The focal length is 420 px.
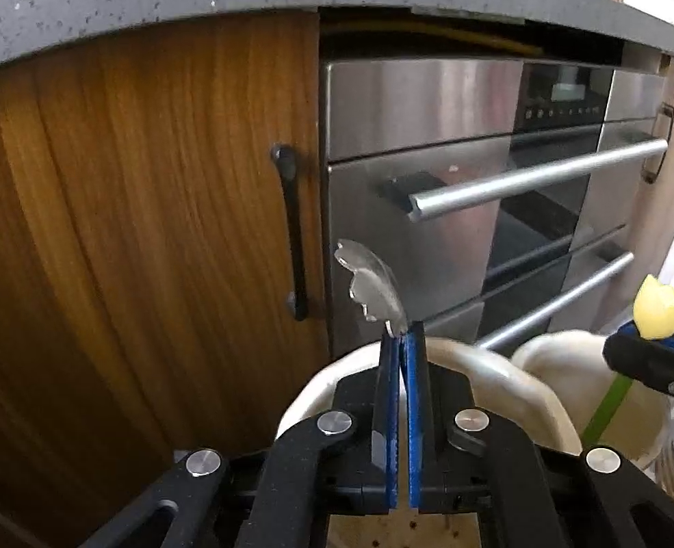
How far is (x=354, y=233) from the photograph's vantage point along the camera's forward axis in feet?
1.16

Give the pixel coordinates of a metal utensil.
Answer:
(371, 288)

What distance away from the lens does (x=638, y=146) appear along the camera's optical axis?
1.455ft

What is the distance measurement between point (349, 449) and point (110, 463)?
41.2cm

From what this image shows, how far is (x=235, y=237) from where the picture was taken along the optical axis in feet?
0.99

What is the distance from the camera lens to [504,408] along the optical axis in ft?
0.42

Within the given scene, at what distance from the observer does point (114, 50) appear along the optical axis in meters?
0.19

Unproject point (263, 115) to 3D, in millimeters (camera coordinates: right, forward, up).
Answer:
(-51, 261, 102)

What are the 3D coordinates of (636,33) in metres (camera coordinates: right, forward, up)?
(0.341, 0.339, 0.280)

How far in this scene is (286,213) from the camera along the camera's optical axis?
1.019 ft

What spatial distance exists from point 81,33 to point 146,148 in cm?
8.8

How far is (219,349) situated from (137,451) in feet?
0.53

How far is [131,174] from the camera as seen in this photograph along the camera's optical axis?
0.24 metres

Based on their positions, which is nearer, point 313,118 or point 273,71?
point 273,71

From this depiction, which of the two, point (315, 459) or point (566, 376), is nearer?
point (315, 459)

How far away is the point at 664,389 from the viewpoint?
0.403 ft

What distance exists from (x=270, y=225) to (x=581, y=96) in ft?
1.25

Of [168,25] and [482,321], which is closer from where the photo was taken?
[168,25]
